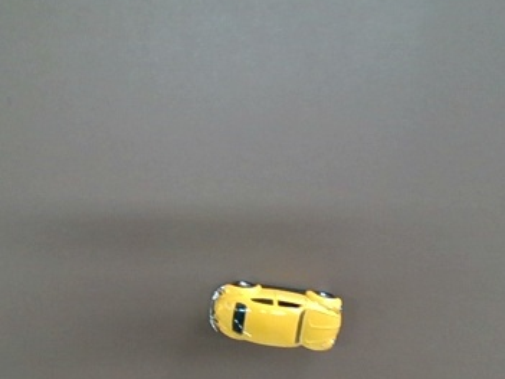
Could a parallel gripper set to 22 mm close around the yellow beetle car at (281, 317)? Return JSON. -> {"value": false}
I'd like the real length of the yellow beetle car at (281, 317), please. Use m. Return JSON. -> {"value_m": 0.108}
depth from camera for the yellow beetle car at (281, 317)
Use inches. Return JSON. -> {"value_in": 17.7}
